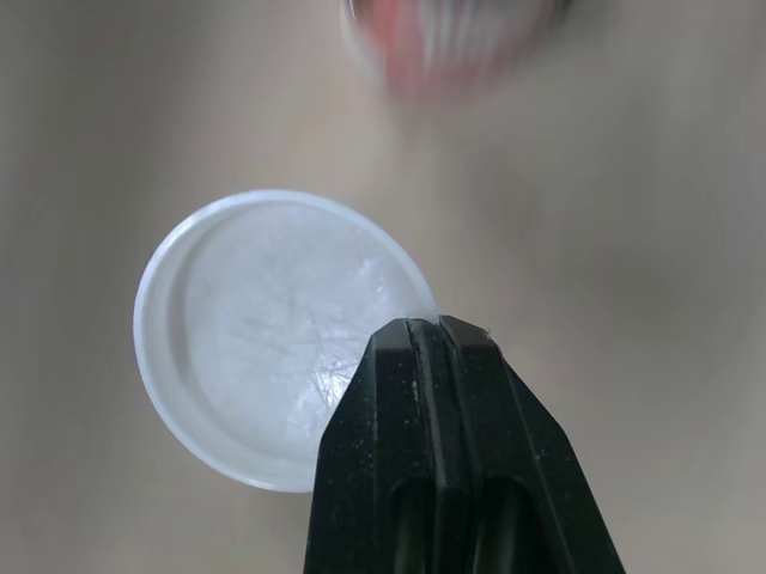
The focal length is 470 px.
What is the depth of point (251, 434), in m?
0.107
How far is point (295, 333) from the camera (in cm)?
11.0
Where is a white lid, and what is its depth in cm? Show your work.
Pixel: (265, 295)
Opposite edges: (181, 441), (350, 211)
Size in the image = √((350 - 181)² + (441 - 211)²) = 285 px
Actual size ≈ 6.3 cm
Distance = focal length · actual size / size in the image = 470 · 6.3 / 285 = 10.4 cm
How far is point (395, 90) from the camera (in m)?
0.137
